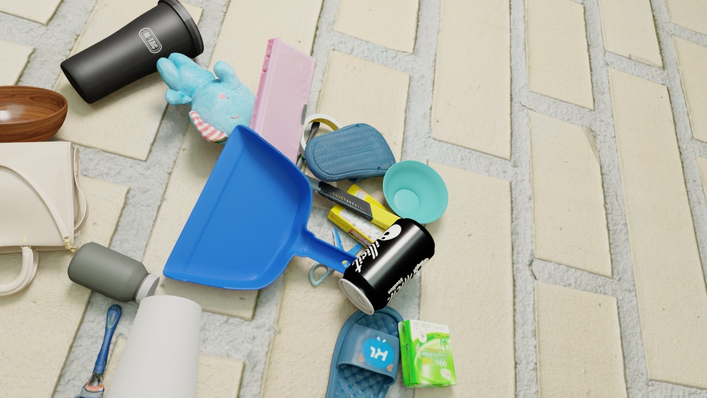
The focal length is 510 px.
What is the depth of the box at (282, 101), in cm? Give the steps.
Opposite edges: (271, 38), (294, 163)
Actual size across the line of sight: about 21.0 cm
Size in pixels = sqrt((294 - 271)^2 + (163 - 38)^2) = 127 px
Distance from the camera = focal length * actual size / size in pixels = 510 * 21.0 / 127 = 84.3 cm
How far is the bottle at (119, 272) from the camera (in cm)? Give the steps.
Opposite edges: (72, 257), (154, 292)
Actual size across the line of sight: about 12.3 cm
Size in pixels = sqrt((154 - 72)^2 + (292 - 257)^2) = 89 px
Distance from the camera = focal length * actual size / size in pixels = 510 * 12.3 / 89 = 70.5 cm
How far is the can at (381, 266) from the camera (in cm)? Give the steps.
Opposite edges: (351, 302), (425, 228)
Actual size across the line of sight: about 16.1 cm
Size in pixels = sqrt((425 - 351)^2 + (302 - 228)^2) = 105 px
Distance from the camera = focal length * actual size / size in pixels = 510 * 16.1 / 105 = 78.2 cm
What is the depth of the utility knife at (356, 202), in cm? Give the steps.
Opposite edges: (304, 176), (395, 221)
Actual size across the line of sight: about 16.8 cm
Size in pixels = sqrt((395 - 304)^2 + (221 - 176)^2) = 102 px
Distance from the camera = focal length * actual size / size in pixels = 510 * 16.8 / 102 = 84.0 cm
